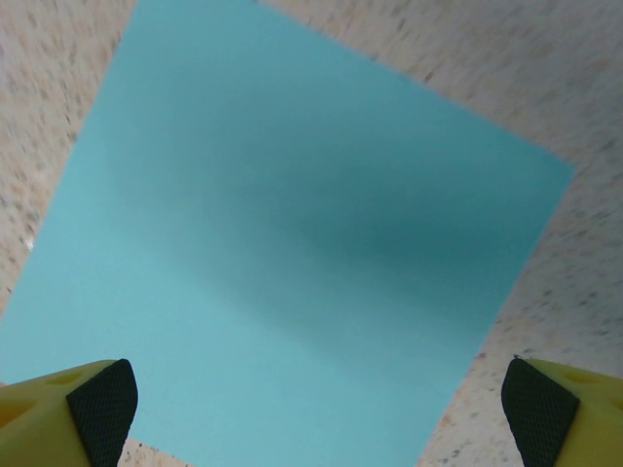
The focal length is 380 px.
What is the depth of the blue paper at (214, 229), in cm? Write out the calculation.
Real span ≈ 19.6 cm
Edges: (68, 163), (477, 348)
Span in the image = √((477 − 68)² + (348 − 163)²) = 449 px
Depth = focal length × real span ÷ span in the image = 380 × 19.6 ÷ 449 = 16.6 cm
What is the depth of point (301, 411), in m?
0.173
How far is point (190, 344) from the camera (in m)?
0.169
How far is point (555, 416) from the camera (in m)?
0.074
